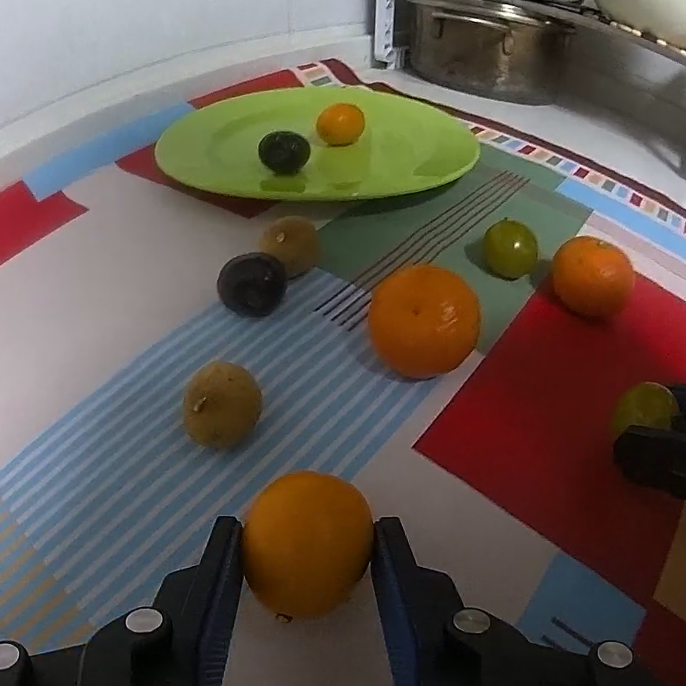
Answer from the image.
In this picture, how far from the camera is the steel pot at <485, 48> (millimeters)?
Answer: Approximately 380 mm.
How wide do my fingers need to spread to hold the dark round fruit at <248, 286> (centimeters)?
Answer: Approximately 2.7 cm.
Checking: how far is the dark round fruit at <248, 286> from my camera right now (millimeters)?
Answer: I'd say 187 mm.
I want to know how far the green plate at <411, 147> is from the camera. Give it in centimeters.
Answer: Roughly 30.0 cm from the viewpoint.
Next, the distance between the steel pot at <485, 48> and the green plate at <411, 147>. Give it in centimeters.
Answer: My estimate is 23.8 cm.
